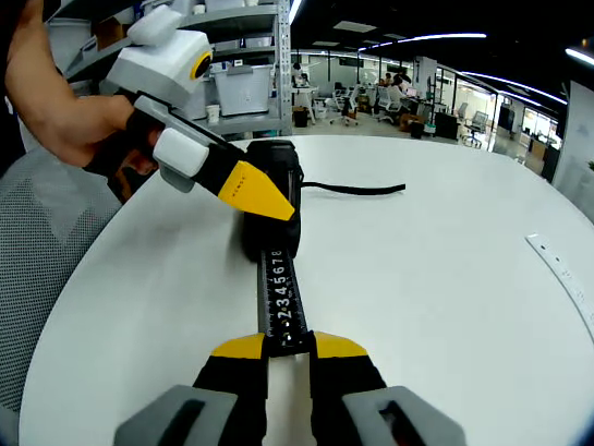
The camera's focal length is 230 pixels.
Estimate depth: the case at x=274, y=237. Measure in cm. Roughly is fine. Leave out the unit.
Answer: 18
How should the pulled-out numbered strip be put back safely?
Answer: Keep hold of the end and let it wind back in slowly so it doesn't snap or bend.
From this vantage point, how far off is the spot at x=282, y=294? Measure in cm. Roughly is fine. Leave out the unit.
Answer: 14
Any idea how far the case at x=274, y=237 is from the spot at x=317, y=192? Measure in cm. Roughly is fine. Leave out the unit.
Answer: 13
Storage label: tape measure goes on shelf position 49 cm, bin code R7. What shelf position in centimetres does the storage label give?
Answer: The label gives a shelf position of 49 cm.
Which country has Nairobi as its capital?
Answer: Kenya
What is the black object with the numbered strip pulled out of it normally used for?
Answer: It is a tape measure, normally used for measuring lengths.
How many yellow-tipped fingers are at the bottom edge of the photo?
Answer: There are two yellow-tipped fingers at the bottom edge.
